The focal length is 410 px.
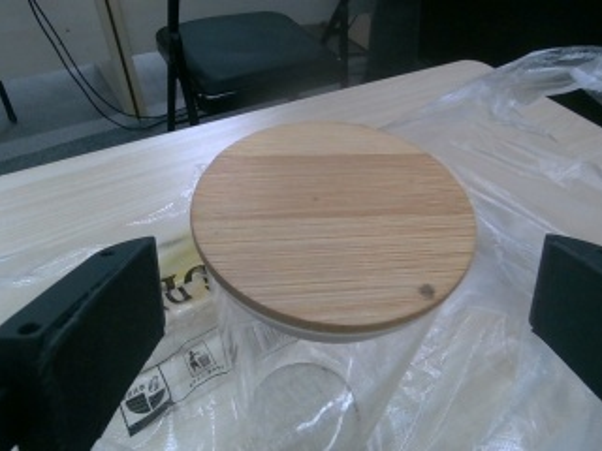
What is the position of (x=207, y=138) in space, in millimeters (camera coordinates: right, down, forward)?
(-86, -81, 379)

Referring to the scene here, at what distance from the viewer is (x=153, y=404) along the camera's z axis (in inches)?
8.33

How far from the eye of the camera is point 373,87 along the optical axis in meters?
0.463

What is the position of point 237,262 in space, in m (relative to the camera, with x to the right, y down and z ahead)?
(-0.013, 0.008, 0.085)

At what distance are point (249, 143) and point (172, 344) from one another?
0.163 meters

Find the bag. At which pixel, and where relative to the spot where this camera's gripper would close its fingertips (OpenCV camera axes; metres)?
(175, 361), offset (-0.081, 0.068, 0.114)

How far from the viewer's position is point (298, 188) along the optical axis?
0.101m

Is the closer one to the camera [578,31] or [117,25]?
[578,31]

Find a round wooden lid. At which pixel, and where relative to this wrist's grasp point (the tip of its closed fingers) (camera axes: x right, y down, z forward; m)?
(333, 226), offset (-0.004, -0.007, -0.020)

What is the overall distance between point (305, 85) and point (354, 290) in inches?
40.63

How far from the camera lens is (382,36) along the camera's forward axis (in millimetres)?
1360

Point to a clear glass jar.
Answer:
(303, 395)

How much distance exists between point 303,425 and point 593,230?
264 millimetres

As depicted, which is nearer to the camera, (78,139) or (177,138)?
(177,138)

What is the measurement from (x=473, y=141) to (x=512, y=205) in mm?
57

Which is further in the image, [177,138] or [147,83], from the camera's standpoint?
[147,83]

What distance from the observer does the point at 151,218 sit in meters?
0.305

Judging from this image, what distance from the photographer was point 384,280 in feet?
0.273

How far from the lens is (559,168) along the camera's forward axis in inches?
9.72

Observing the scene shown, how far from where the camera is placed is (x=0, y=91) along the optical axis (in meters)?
1.501
